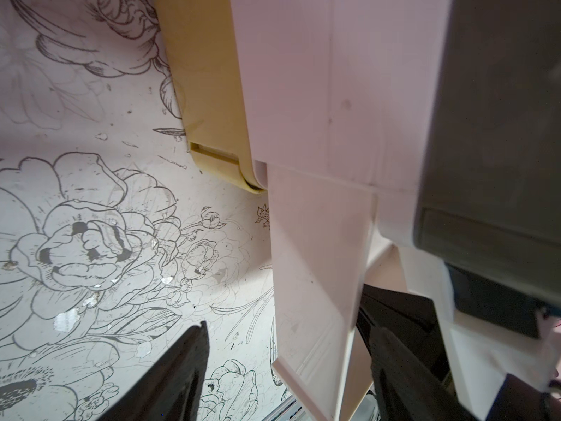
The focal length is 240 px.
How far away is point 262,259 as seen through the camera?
0.781 ft

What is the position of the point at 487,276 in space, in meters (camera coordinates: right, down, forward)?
(0.048, 0.014, 0.053)

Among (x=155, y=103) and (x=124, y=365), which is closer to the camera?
(x=155, y=103)

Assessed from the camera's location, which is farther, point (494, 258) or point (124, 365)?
point (124, 365)

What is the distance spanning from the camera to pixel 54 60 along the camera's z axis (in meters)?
0.112

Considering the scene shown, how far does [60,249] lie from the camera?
0.436 ft

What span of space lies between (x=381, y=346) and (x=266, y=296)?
17.9cm

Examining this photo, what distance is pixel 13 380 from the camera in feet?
0.446

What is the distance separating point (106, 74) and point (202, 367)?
0.451ft

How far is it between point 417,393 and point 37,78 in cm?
18.8

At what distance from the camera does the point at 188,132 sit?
15.1 cm

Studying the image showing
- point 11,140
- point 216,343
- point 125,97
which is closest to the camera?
point 11,140

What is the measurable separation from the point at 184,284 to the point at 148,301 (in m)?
0.026

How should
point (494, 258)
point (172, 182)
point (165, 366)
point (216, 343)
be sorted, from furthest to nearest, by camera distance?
point (216, 343) > point (172, 182) > point (165, 366) > point (494, 258)

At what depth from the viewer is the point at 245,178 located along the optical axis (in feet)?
0.387

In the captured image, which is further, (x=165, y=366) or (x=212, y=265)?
(x=212, y=265)

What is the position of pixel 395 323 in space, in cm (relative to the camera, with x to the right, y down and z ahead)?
(9.1, 8.4, 18.5)

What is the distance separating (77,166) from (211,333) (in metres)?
0.161

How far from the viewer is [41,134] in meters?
0.116

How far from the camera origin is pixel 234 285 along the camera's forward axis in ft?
0.727

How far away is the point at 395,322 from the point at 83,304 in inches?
8.41

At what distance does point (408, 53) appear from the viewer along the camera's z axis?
48 mm

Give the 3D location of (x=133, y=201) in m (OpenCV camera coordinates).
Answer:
(-0.089, -0.005, 0.149)
